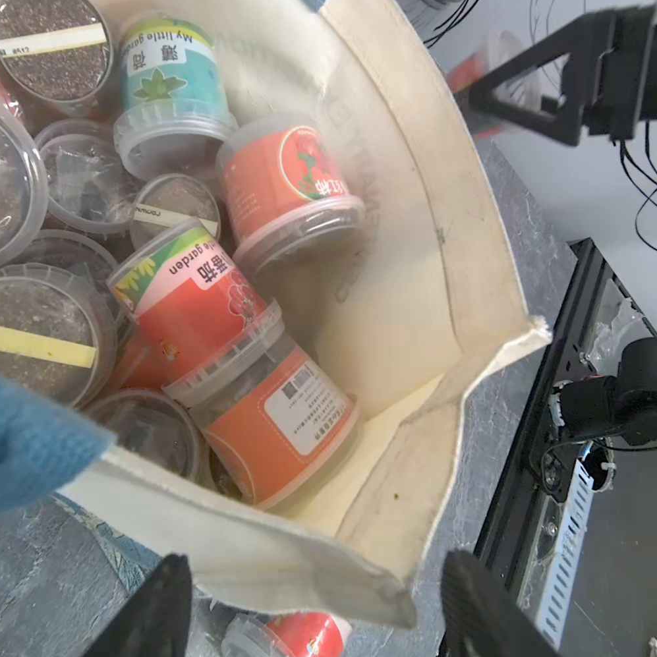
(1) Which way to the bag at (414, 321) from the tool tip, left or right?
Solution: right
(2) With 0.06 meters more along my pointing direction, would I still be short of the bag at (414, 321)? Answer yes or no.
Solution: Yes.
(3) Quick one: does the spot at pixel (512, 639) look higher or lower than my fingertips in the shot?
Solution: Lower.
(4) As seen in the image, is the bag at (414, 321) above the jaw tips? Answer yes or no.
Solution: Yes.
